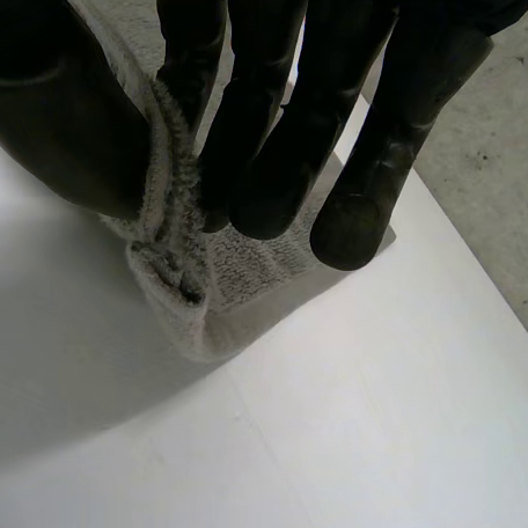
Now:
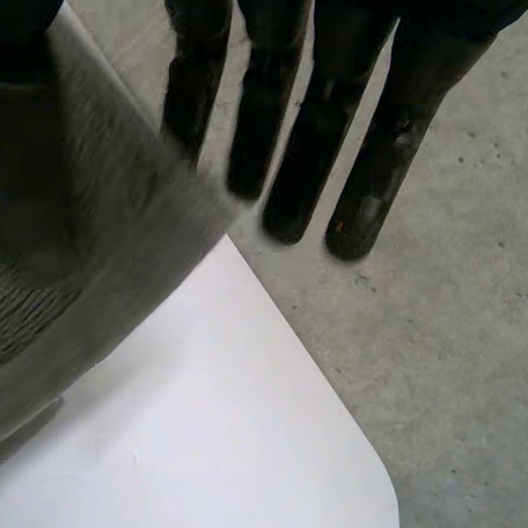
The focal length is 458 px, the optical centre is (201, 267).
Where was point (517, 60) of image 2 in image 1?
out of view
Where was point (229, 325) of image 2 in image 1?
[475, 312]
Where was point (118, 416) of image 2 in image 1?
[424, 366]
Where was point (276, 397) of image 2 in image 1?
[520, 380]
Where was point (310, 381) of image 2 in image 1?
out of view
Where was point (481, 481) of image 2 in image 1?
out of view
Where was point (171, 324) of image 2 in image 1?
[439, 305]
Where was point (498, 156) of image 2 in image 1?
out of view
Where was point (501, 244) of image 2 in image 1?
out of view
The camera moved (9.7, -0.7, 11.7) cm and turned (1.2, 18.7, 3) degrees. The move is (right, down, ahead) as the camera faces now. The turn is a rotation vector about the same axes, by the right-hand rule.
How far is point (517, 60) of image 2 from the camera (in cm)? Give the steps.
Same point in image 1: out of view, so can't triangulate
Depth: about 45.0 cm
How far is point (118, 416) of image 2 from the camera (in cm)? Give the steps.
Same point in image 1: (424, 366)
Lens distortion: small
With the camera's turn undone = (424, 366) rotated by (-1.2, -18.7, -3) degrees = (264, 359)
Disparity in x = 264 - 118 = 146 px
Pixels from centre = 264 - 201 = 63 px
Depth = (focal length * move right - pixels from centre * move ahead) / disparity = (458 * 9.7 - 63 * 11.7) / 146 = (4442.6 - 737.1) / 146 = 3705.5 / 146 = 25.4 cm
